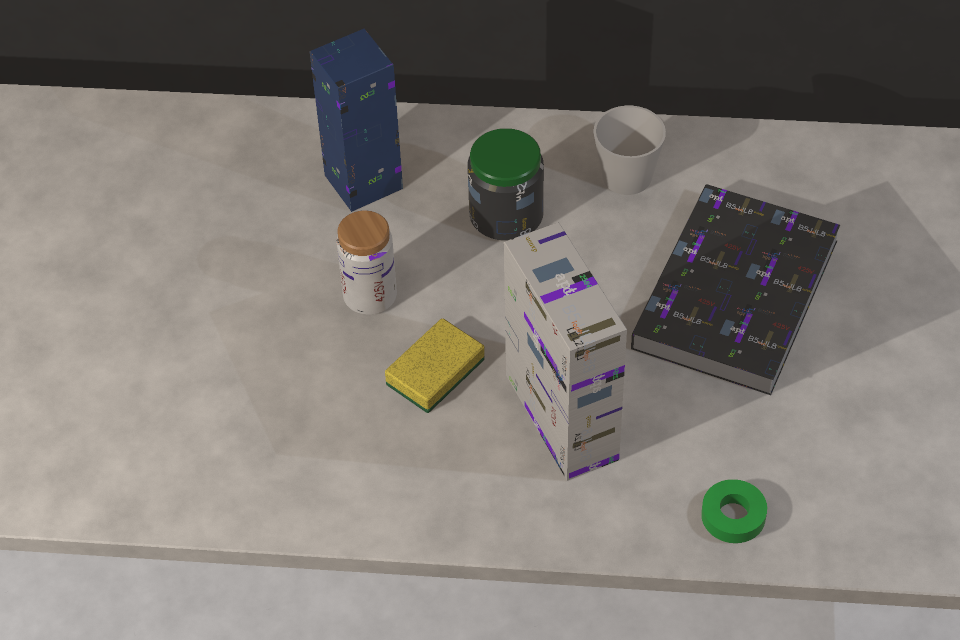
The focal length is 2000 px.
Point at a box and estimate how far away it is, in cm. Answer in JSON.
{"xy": [564, 350], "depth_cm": 201.2}
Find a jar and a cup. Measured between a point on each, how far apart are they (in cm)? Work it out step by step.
Jar: pixel (366, 262), depth ≈ 224.7 cm
Cup: pixel (628, 147), depth ≈ 245.6 cm
Gap in the image plane ≈ 34.3 cm
Depth gap = 245.6 − 224.7 = 20.9 cm
Total distance = √(gap in the image plane² + depth gap²) = √(34.3² + 20.9²) = 40.2 cm
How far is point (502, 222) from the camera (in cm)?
236.1
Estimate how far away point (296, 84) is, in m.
2.803
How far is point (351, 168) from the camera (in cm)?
236.9
